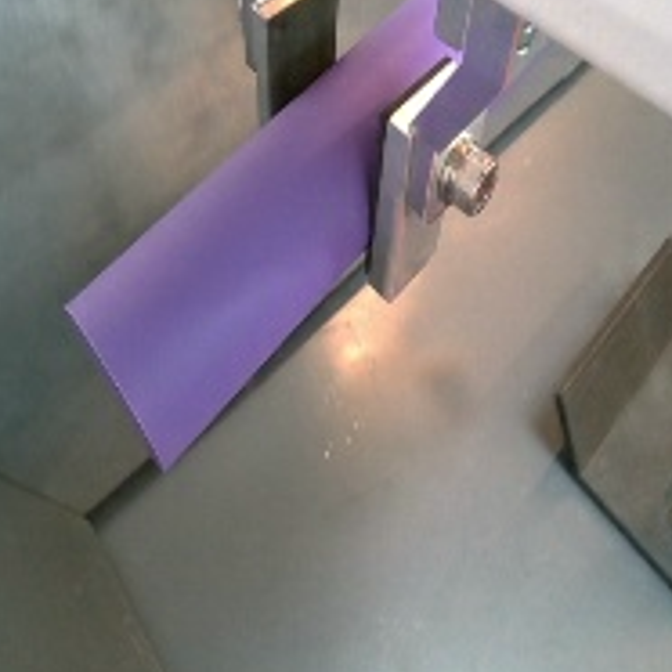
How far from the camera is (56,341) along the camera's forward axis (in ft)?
0.842

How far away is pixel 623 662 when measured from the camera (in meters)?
0.270

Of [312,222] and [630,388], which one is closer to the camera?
[312,222]

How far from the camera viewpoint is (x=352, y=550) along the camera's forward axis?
28.1 centimetres

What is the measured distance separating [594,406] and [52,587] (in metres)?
0.268

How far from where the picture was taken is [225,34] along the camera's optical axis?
29.3cm

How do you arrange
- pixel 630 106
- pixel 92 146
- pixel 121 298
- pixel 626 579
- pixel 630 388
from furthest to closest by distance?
pixel 630 106 → pixel 630 388 → pixel 626 579 → pixel 92 146 → pixel 121 298

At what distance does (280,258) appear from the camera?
0.122 m

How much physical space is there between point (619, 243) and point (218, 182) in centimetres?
33.5

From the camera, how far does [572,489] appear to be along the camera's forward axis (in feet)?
0.998

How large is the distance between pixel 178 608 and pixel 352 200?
0.193 meters

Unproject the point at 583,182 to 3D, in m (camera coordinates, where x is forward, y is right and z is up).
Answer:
(0.403, 0.173, 0.081)

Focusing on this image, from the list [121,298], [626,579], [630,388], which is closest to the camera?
[121,298]

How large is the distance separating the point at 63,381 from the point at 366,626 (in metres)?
0.166

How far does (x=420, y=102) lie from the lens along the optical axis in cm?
11.7

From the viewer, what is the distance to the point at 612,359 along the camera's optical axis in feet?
1.006

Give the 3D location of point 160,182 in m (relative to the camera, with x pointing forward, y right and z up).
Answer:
(0.279, -0.088, 0.058)

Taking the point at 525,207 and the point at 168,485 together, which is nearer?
the point at 168,485

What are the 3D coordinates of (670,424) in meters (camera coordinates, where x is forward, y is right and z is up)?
(0.317, 0.182, -0.036)

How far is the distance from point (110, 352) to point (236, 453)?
19.9 centimetres

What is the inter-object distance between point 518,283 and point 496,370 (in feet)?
0.174

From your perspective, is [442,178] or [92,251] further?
[92,251]

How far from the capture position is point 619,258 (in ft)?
1.234
